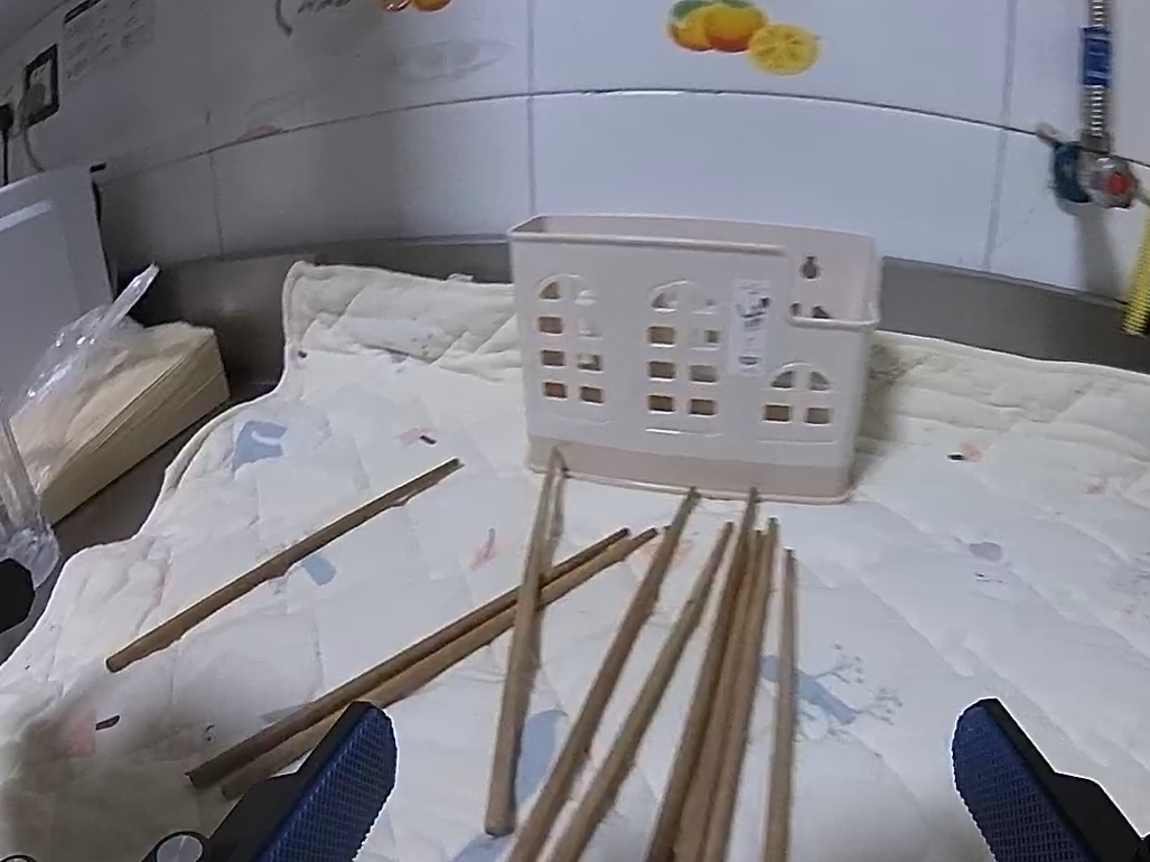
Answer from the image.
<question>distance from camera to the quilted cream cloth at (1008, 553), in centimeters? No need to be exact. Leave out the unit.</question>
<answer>35</answer>
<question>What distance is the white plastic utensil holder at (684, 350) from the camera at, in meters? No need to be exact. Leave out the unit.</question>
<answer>0.34</answer>
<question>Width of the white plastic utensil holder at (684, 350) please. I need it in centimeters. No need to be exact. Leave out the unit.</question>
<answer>19</answer>
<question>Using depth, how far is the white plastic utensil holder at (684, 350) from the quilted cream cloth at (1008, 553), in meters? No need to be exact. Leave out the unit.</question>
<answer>0.21</answer>
